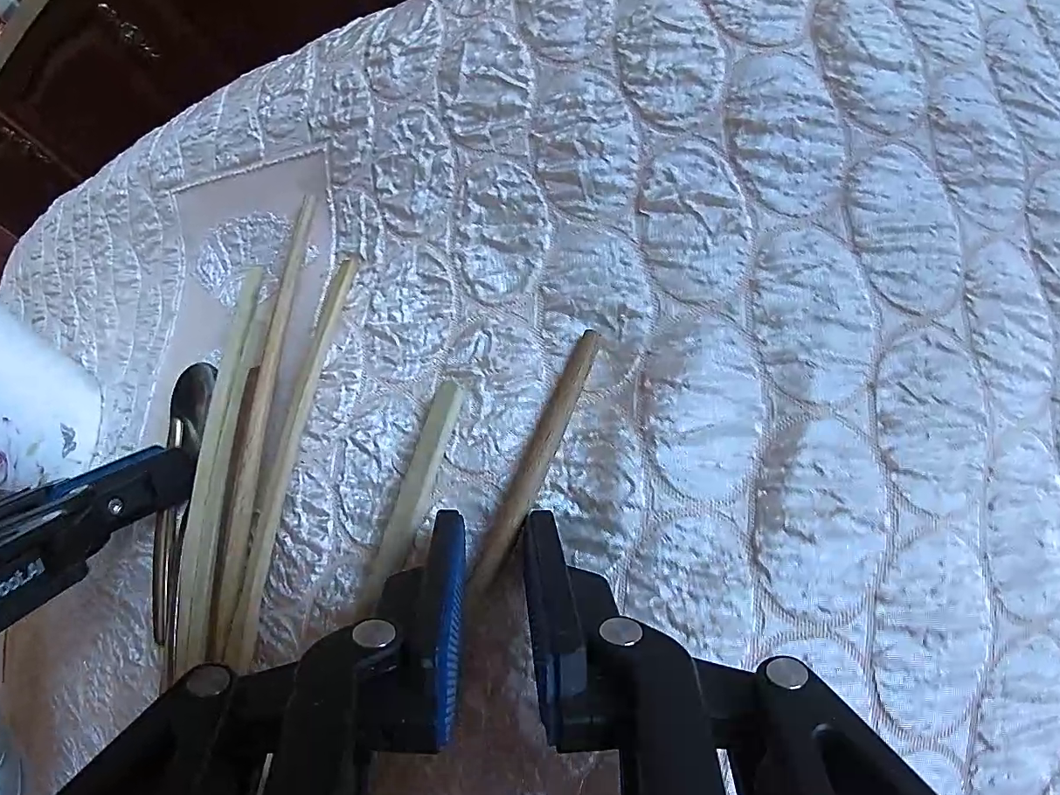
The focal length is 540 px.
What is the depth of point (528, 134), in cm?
14.1
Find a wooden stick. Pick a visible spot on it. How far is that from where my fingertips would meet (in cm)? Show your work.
Where the fingertips would meet: at (487, 542), depth: about 12.9 cm
Wooden stick: at (529, 476), depth: about 12.7 cm
Forward = object depth - fingertip depth = 12.7 - 12.9 = -0.2 cm
Right of the fingertips: about 1.0 cm
Down from the fingertips: about -1.7 cm
Straight-line distance = sqrt(forward^2 + right^2 + down^2) = sqrt((-0.2)^2 + 1.0^2 + (-1.7)^2) = 2.0 cm
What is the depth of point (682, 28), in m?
0.113
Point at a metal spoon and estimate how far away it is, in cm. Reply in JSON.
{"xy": [194, 390], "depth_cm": 17.9}
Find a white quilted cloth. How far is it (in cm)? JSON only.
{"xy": [854, 197], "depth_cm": 10.3}
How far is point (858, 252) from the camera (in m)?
0.104
